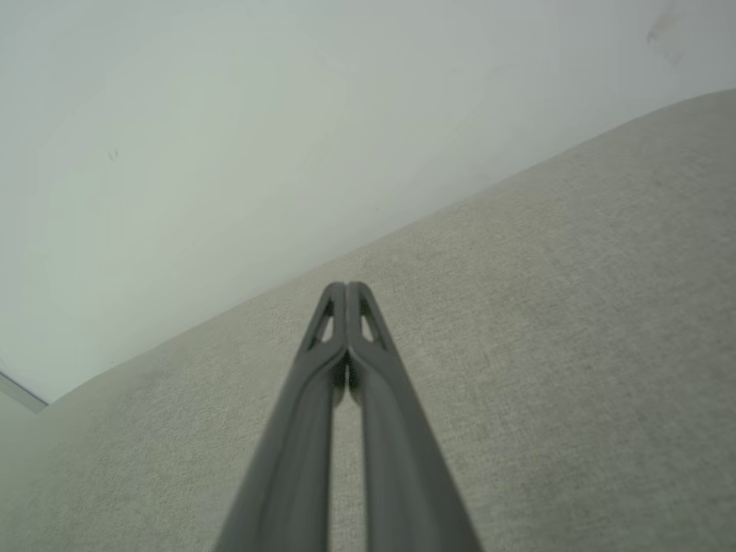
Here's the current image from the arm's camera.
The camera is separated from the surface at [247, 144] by 548 mm.
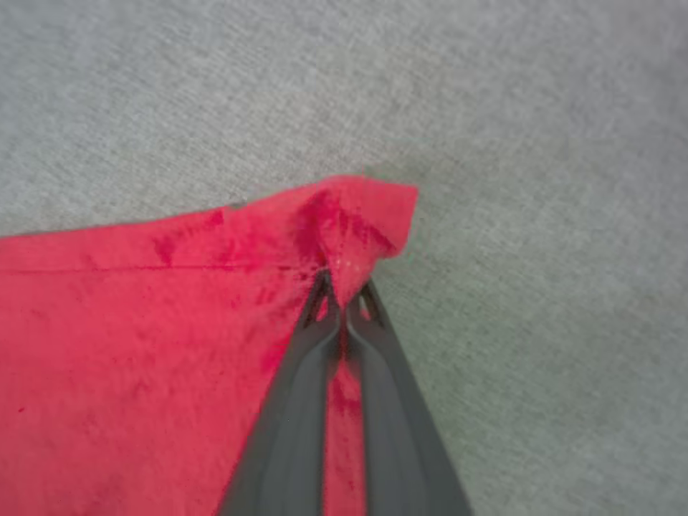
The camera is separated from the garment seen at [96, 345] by 115 mm.
